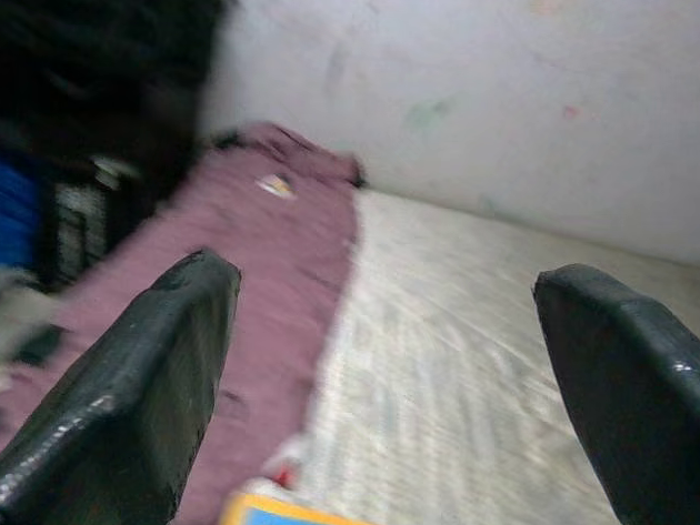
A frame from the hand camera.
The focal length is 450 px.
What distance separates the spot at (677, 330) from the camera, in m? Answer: 0.068
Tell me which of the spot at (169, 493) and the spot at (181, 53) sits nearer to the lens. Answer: spot at (169, 493)
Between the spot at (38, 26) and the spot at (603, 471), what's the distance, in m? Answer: 1.229
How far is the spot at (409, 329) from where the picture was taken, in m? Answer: 0.825
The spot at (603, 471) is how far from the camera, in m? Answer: 0.078
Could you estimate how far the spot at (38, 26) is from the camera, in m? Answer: 0.943
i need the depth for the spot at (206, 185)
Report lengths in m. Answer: 1.112
